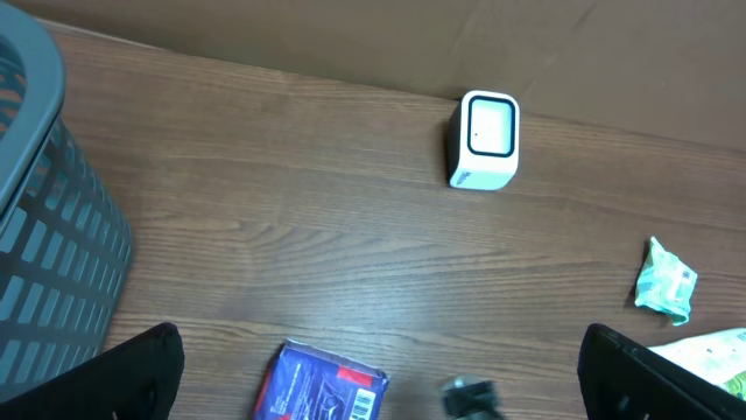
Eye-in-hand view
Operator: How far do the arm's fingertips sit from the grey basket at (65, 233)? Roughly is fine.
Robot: 30 cm
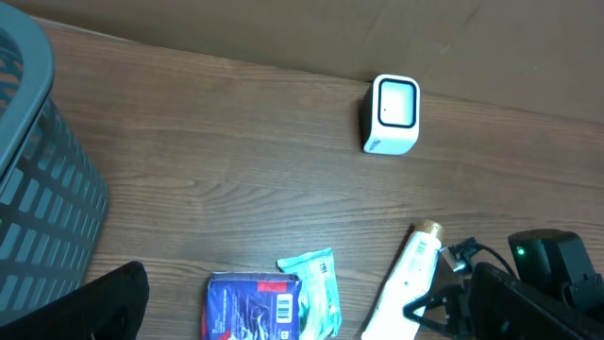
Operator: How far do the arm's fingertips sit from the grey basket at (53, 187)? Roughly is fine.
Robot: 30 cm
